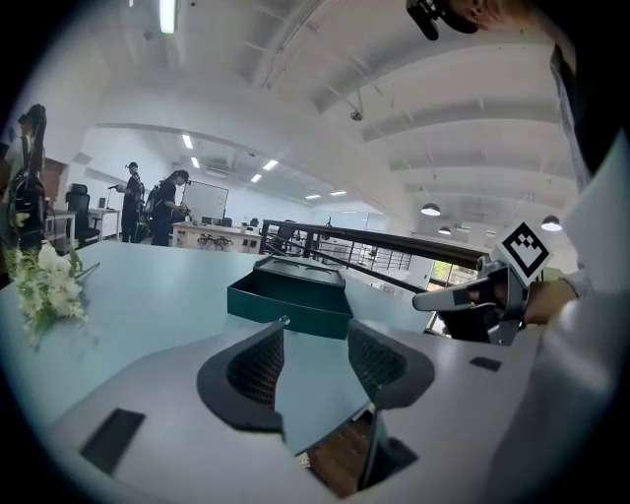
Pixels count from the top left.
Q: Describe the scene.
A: A gripper with two dark, textured fingers is over a pale blue-green table holding a dark green open container and some white flowers. Another gripper-like device with a black-and-white marker is at the right. Behind the table is a large white room with desks, hanging lamps and several people standing.
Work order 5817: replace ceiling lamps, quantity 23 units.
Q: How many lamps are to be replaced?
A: 23 units
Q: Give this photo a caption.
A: A gripper's view of a green open container on a table in a bright, open workspace.
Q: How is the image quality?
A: It is a bright indoor fisheye view with strong distortion, dark corners and somewhat soft detail.
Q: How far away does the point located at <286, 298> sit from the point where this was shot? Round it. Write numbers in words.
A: thirty-seven centimetres
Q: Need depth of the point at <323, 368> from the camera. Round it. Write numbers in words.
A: eighteen centimetres
